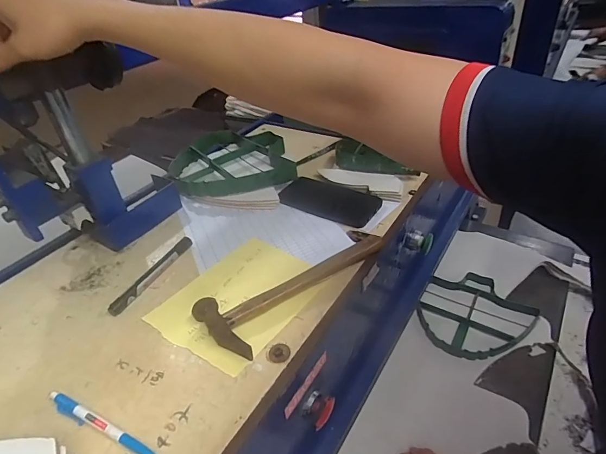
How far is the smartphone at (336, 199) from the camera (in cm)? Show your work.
Opposite edges: (283, 188), (373, 216)
Physical size parallel to the image plane ≈ 15.2 cm
Size in the image = √((373 - 283)² + (216 - 188)²) = 94 px
Focal length ≈ 390 px
Distance from the camera = focal length · physical size / size in the image = 390 · 15.2 / 94 = 63.1 cm
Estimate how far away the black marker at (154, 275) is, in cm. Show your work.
Opposite edges: (109, 314), (190, 239)
Physical size parallel to the image plane ≈ 14.7 cm
Size in the image = √((190 - 109)² + (314 - 239)²) = 110 px
Distance from the camera = focal length · physical size / size in the image = 390 · 14.7 / 110 = 52.1 cm
